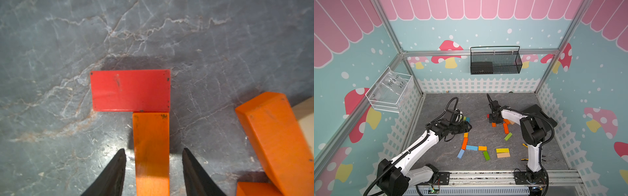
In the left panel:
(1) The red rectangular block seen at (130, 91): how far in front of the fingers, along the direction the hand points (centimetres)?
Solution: Approximately 1.5 centimetres.
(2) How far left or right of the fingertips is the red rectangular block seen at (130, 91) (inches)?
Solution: 0.8 inches left.
